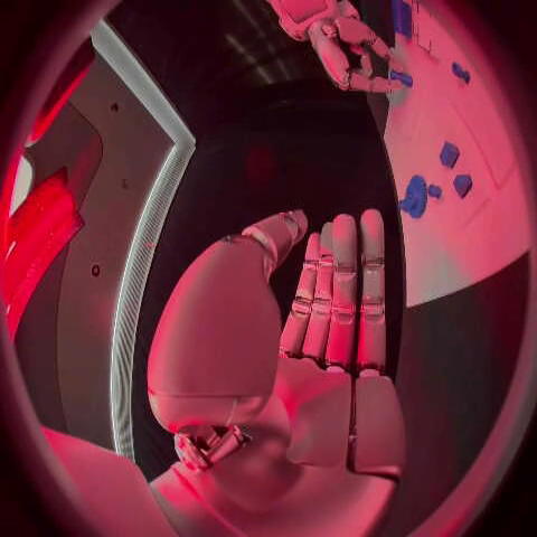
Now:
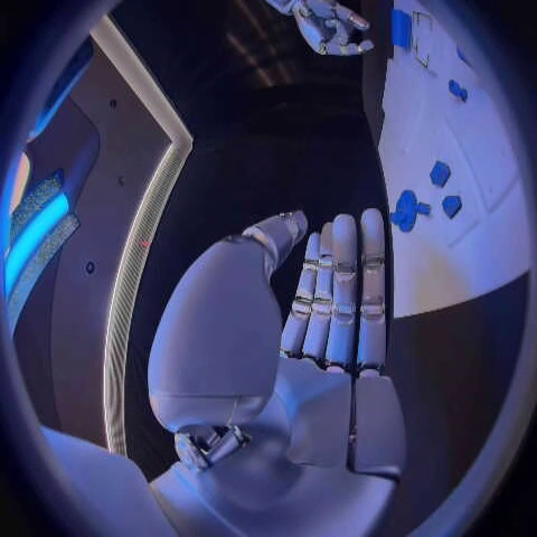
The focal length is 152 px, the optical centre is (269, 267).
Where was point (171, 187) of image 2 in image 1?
[175, 188]
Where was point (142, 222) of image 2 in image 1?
[147, 223]
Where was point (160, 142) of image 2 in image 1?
[162, 144]
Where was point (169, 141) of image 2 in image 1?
[171, 143]
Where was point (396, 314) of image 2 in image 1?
[408, 303]
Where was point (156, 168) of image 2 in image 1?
[159, 170]
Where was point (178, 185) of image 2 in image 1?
[182, 186]
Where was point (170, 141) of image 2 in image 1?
[172, 143]
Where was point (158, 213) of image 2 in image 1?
[162, 214]
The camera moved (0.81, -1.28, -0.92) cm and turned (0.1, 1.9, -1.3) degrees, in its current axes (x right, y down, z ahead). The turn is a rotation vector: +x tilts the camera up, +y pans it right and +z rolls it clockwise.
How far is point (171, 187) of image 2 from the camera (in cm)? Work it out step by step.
Same point in image 1: (175, 188)
Lens distortion: too large to triangulate
Depth by eye ≈ 139.7 cm
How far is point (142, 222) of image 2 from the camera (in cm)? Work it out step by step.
Same point in image 1: (147, 223)
Lens distortion: too large to triangulate
Depth by eye ≈ 117.6 cm
